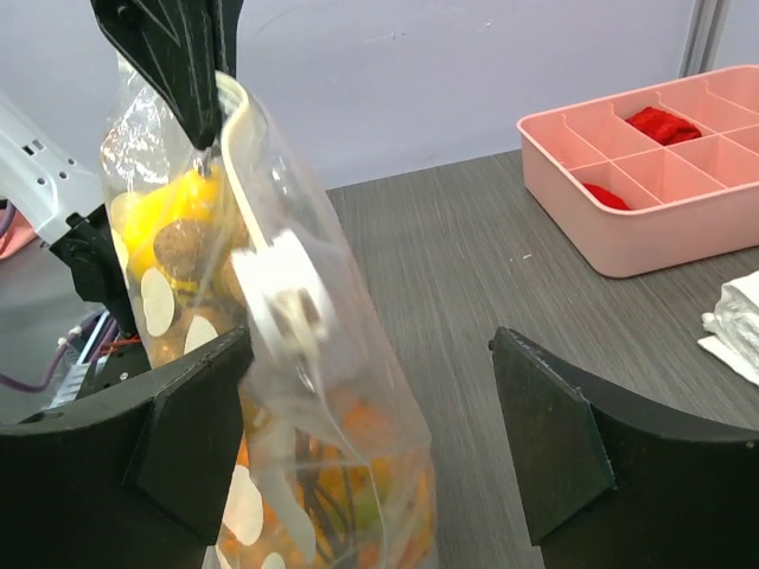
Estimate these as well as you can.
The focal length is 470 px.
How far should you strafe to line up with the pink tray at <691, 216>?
right by 26.8 cm
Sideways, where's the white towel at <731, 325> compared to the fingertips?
right by 26.6 cm
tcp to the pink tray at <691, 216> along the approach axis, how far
around 21.6 cm
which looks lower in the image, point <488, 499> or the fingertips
point <488, 499>
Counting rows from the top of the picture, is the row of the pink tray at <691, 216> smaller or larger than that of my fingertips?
smaller
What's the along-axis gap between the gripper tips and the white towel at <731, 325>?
around 11.8 cm
